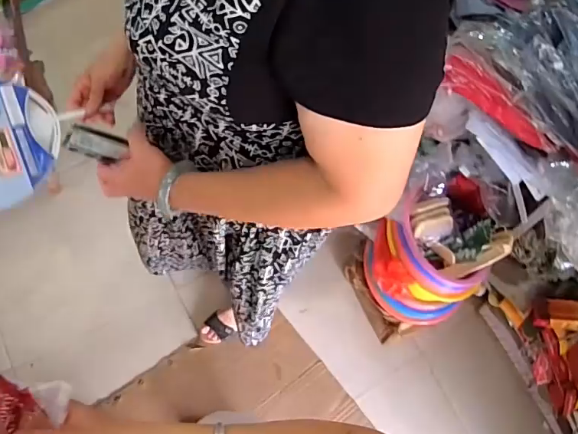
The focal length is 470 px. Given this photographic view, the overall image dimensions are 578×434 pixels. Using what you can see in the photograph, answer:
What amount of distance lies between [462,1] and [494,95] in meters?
0.280

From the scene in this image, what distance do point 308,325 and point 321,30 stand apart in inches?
47.06

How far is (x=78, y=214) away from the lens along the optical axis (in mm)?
1470

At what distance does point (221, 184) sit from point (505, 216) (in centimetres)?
99.3

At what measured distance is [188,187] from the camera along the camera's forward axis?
1.728ft

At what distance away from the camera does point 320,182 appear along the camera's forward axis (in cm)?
47.0

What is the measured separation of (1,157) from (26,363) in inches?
38.94

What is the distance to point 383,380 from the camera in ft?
4.737

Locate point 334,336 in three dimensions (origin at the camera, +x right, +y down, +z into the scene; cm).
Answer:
(15.3, 36.9, 145.2)

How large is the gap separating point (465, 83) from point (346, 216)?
0.707 meters

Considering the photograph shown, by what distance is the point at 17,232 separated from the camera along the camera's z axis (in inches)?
56.92

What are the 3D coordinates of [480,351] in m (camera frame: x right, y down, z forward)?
(0.704, 0.460, 1.531)

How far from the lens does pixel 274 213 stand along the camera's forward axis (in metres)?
0.508

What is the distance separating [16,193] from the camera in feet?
1.808

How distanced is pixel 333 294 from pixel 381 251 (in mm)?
259

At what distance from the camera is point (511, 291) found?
1.344 metres

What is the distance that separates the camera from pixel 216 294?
4.670 feet

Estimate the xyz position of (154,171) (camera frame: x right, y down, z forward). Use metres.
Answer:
(-0.157, -0.054, 0.532)
